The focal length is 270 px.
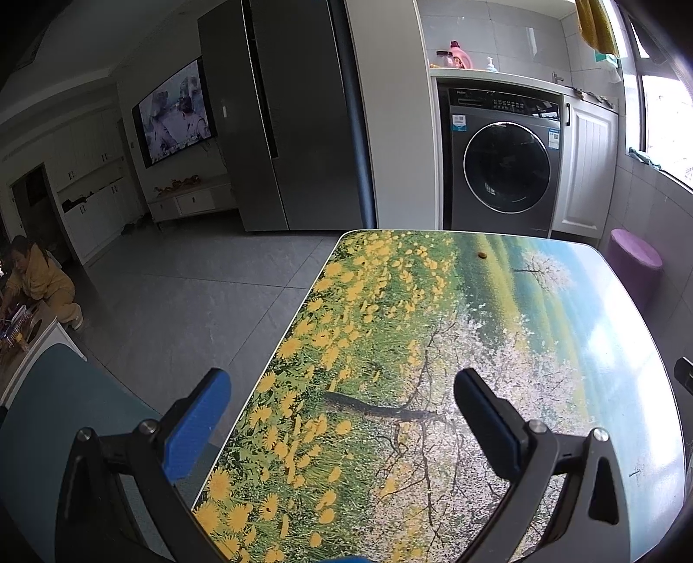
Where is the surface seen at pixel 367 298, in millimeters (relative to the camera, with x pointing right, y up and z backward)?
(35, -10, -378)

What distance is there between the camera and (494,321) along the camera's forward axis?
30.1 centimetres

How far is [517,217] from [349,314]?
1269 mm

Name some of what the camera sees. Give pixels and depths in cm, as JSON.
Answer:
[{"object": "small brown scrap", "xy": [482, 255], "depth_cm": 41.5}]

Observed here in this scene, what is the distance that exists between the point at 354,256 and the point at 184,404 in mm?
422

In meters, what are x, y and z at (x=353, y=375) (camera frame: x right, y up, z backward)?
(0.012, -0.091, -0.280)

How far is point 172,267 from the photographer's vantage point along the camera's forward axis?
5.708ft

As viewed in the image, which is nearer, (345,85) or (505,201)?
(345,85)

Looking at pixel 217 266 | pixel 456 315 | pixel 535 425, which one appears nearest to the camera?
pixel 535 425

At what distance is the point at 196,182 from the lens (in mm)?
2232

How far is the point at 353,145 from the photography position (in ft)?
3.851

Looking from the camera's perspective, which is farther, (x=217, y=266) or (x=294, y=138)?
(x=217, y=266)

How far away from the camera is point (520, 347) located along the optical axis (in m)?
0.260

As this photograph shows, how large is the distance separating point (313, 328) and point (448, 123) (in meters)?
1.221

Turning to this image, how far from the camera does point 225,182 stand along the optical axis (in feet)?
6.643

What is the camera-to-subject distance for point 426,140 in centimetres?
103.9

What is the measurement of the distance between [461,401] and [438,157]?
1.306 meters

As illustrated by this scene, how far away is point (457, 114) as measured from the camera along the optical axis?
0.961m
